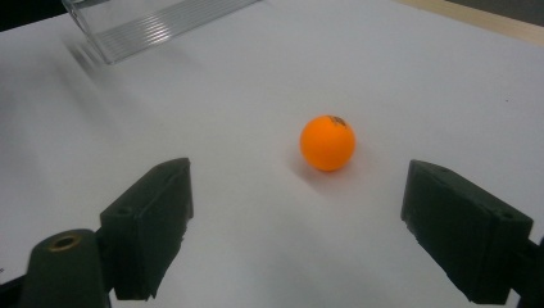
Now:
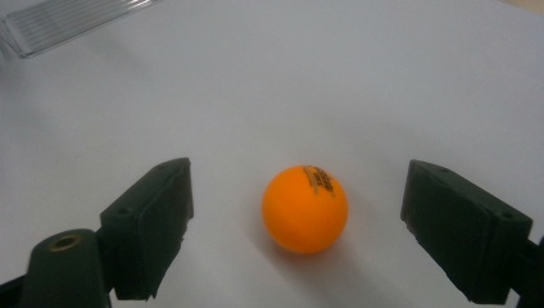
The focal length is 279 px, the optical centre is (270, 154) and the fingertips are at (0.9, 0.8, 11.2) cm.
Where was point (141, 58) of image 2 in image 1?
[198, 62]
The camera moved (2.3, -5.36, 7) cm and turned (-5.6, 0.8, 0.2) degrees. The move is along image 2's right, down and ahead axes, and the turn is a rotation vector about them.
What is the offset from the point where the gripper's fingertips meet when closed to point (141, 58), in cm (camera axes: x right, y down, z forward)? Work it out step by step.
Match in image 1: (198, 62)
Lens distortion: small
Without the rotation = (198, 62) rotated by (5.6, -0.8, -0.2) degrees = (191, 31)
Parallax in x = 191 - 141 = 50 px
Pixels from centre = 191 - 270 = -79 px
Depth = (focal length × move right - pixels from centre × move ahead) / parallax = (279 × 2.3 - (-79) × 7) / 50 = (641.7 - (-553)) / 50 = 1194.7 / 50 = 23.9 cm
Right of the camera ≈ -11.2 cm
Down from the camera ≈ -8.4 cm
Offset = (right, down, depth) - fingertips = (-11.2, -8.4, 23.9) - (0.9, 0.8, 11.2) = (-12.1, -9.2, 12.7) cm
Between the fingers? no
